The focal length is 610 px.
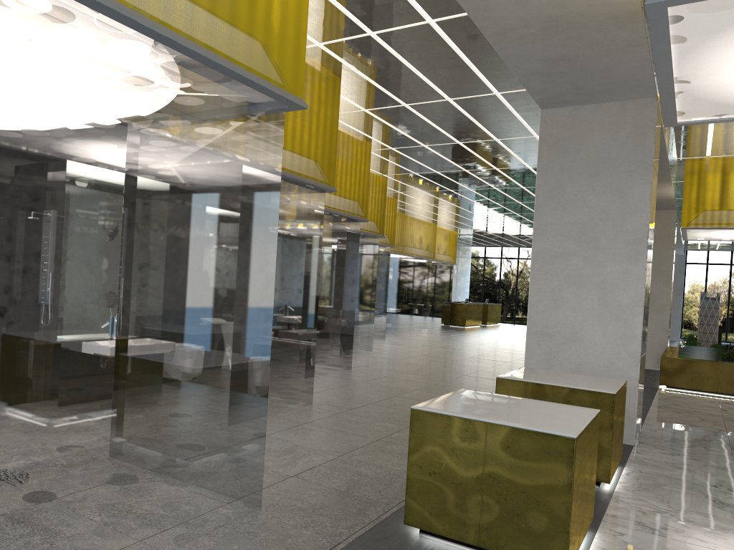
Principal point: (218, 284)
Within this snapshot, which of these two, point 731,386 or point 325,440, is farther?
point 731,386

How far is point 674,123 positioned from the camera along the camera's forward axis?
6.50 metres

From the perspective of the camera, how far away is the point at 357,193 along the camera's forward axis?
1532cm

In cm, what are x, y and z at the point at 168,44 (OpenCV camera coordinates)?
(-35, -174, 442)

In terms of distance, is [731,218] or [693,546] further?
[731,218]

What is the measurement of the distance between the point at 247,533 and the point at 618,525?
376cm

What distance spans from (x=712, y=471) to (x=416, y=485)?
18.6 ft

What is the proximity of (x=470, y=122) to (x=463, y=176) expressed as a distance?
6.73 metres

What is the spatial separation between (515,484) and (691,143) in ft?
43.4

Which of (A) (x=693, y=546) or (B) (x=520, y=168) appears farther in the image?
(B) (x=520, y=168)

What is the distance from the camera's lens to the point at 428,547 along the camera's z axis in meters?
5.22

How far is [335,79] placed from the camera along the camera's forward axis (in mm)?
10831

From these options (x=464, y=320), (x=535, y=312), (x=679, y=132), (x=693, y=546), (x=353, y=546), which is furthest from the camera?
(x=464, y=320)

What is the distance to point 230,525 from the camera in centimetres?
542

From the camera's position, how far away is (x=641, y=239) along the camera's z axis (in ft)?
30.9

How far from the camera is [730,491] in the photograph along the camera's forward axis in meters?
7.35

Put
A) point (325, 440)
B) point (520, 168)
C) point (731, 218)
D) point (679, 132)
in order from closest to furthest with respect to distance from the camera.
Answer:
point (325, 440) < point (679, 132) < point (731, 218) < point (520, 168)

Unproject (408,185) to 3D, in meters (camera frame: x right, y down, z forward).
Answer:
(6.86, -3.55, 22.05)

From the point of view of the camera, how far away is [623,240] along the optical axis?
31.4 feet

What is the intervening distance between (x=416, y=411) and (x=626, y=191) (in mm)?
6746

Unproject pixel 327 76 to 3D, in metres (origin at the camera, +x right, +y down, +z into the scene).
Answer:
(1.92, -3.60, 10.62)

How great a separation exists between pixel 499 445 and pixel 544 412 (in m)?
0.90

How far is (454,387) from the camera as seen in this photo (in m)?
14.1
